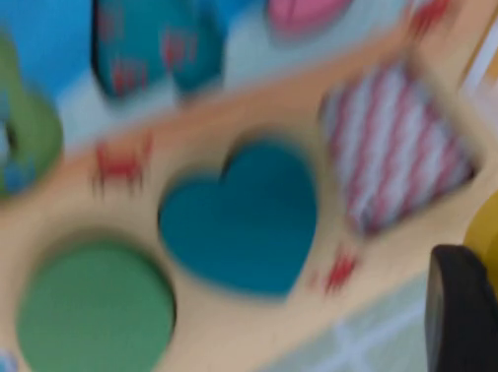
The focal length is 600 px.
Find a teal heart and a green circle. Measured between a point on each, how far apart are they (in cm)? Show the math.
Teal heart: at (242, 218), depth: about 15.9 cm
Green circle: at (94, 307), depth: about 15.4 cm
Offset across the image: about 4.3 cm
Depth offset = 15.9 - 15.4 = 0.5 cm
Straight-line distance = sqrt(offset across the image^2 + depth offset^2) = sqrt(4.3^2 + 0.5^2) = 4.3 cm
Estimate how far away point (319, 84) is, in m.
0.166
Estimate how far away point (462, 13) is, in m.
0.170
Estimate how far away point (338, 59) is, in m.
0.167
